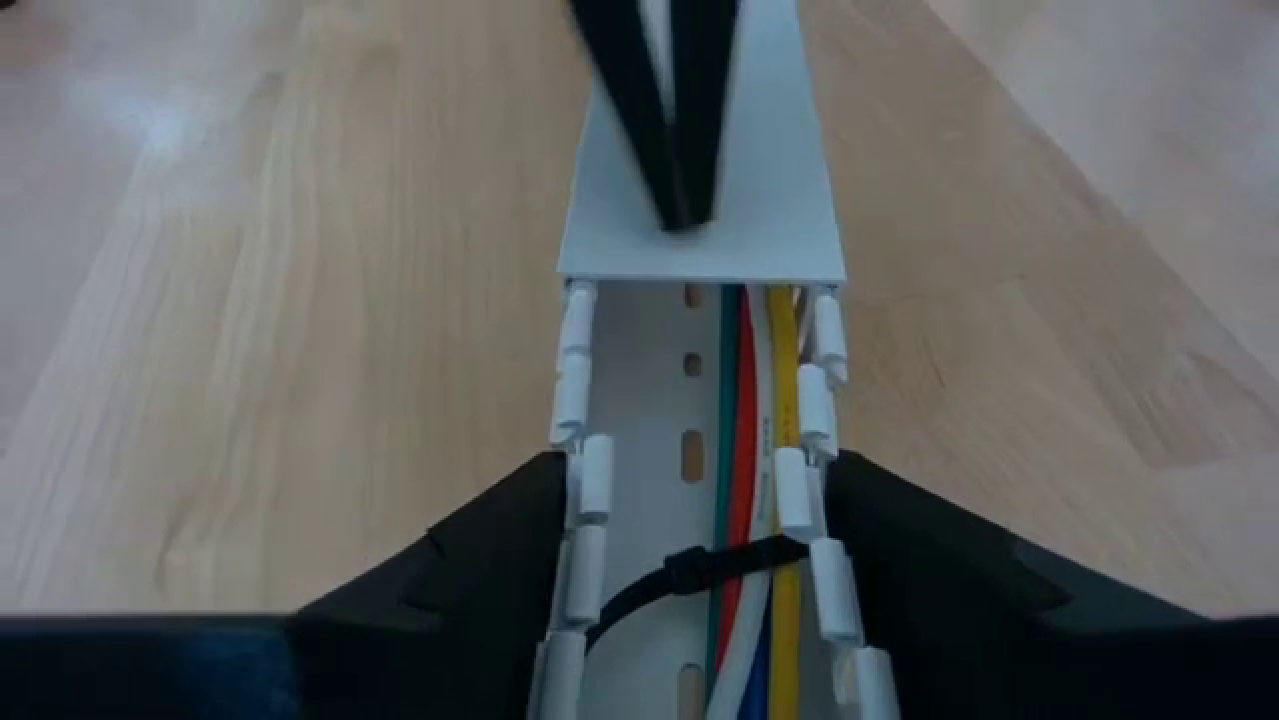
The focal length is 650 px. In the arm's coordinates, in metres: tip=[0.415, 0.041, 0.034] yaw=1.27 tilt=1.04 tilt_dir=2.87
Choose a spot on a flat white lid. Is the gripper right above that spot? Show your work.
Flat white lid: at (774, 191)
Going straight down, the gripper lands at: (702, 535)
Error right in the image: about 0.017 m
Error up in the image: about 0.052 m
Image right, in the arm's axes = (cos(yaw), sin(yaw)) = (cos(1.27), sin(1.27)) = (0.296, 0.955)
Image up, in the arm's axes = (-sin(yaw), cos(yaw)) = (-0.955, 0.296)
Move = error right * image right + error up * image up = 0.017 * (0.296, 0.955) + 0.052 * (-0.955, 0.296) = (-0.045, 0.032) m
New position = tip + move = (0.415, 0.041) + (-0.045, 0.032) = (0.370, 0.073) m
Distance to move = sqrt((-0.045)^2 + 0.032^2) = 0.055 m
Lined up (within 0.02 m)? 0.055 >= 0.02, so no
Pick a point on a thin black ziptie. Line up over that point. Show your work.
Thin black ziptie: at (698, 571)
Going straight down, the gripper lands at: (702, 535)
Error right in the image: about -0.001 m
Error up in the image: about -0.010 m
Image right, in the arm's axes = (cos(yaw), sin(yaw)) = (cos(1.27), sin(1.27)) = (0.296, 0.955)
Image up, in the arm's axes = (-sin(yaw), cos(yaw)) = (-0.955, 0.296)
Move = error right * image right + error up * image up = -0.001 * (0.296, 0.955) + (-0.010) * (-0.955, 0.296) = (0.009, -0.004) m
New position = tip + move = (0.415, 0.041) + (0.009, -0.004) = (0.424, 0.037) m
Distance to move = sqrt(0.009^2 + (-0.004)^2) = 0.010 m
Lined up to begin with (within 0.02 m)? 0.010 < 0.02, so yes
